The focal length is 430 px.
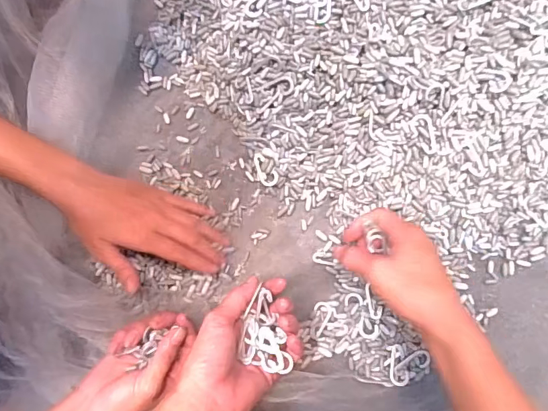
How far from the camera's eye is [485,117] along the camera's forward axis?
379mm

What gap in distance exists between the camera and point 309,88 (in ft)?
1.348

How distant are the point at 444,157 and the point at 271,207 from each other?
0.567ft

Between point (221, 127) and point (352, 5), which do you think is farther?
point (221, 127)

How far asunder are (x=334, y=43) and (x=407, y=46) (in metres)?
0.066

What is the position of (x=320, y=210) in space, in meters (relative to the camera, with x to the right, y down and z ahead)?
(0.047, 0.005, 0.442)

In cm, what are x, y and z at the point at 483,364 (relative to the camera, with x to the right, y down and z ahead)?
(13.4, 10.2, 27.8)

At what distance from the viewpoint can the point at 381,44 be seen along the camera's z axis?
1.315 ft

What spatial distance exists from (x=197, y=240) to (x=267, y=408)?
169 mm

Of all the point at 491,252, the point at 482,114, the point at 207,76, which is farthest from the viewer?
the point at 207,76

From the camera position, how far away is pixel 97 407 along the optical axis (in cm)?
37.4

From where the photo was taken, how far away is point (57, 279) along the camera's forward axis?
416mm

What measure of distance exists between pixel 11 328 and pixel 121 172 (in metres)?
0.176

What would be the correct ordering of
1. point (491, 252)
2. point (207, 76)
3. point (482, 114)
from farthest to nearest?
point (207, 76), point (491, 252), point (482, 114)

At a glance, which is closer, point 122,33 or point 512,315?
point 512,315

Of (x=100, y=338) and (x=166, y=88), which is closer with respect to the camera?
(x=100, y=338)

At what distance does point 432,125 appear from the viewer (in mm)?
388

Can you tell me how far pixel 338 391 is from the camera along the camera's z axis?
407 mm

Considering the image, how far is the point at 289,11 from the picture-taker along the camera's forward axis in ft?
1.385

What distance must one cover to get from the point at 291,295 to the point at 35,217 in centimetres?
26.4

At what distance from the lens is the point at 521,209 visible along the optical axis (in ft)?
1.329

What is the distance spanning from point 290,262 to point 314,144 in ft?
0.395

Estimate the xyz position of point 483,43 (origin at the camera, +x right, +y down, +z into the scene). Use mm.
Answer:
(178, -137, 369)
